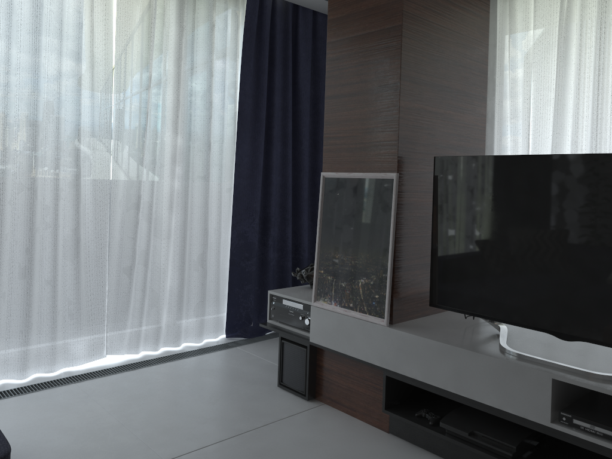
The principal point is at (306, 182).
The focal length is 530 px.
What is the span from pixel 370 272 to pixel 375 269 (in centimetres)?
3

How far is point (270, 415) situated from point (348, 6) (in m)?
2.08

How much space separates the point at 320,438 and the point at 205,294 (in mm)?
1571

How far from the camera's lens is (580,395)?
2.03 metres

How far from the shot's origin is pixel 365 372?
2554 mm

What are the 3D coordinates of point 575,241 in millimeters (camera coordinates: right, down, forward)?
(1022, 225, 2003)

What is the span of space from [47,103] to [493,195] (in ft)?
8.07

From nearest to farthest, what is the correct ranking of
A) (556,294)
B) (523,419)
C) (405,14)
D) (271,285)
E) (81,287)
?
1. (523,419)
2. (556,294)
3. (405,14)
4. (81,287)
5. (271,285)

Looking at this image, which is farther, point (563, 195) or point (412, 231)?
point (412, 231)

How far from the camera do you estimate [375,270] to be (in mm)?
2488

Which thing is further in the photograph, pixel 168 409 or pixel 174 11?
pixel 174 11

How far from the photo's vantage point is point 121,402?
8.80 feet

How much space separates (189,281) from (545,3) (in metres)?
3.03

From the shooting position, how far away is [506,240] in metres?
2.20

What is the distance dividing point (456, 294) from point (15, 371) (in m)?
2.40

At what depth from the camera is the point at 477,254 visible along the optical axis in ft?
7.54

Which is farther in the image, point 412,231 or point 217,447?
point 412,231

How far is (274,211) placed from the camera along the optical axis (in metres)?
4.08

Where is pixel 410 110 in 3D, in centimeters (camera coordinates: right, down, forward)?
(49, -34, 250)

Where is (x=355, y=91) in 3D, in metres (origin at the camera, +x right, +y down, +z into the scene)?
(0.25, -0.46, 2.65)

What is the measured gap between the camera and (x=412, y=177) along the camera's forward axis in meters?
2.52

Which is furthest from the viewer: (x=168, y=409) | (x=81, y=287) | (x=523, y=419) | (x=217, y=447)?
(x=81, y=287)

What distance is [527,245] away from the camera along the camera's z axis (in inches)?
84.1
